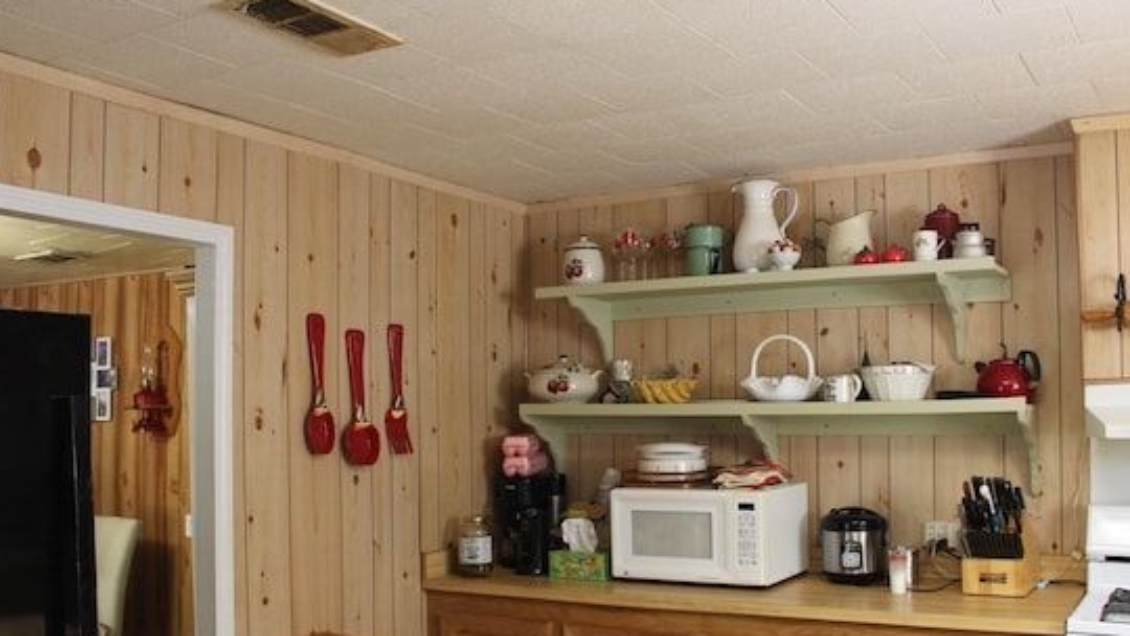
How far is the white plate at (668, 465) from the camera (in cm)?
377.1
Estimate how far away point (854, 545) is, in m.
3.523
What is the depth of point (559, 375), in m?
4.051
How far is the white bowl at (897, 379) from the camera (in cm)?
349.6
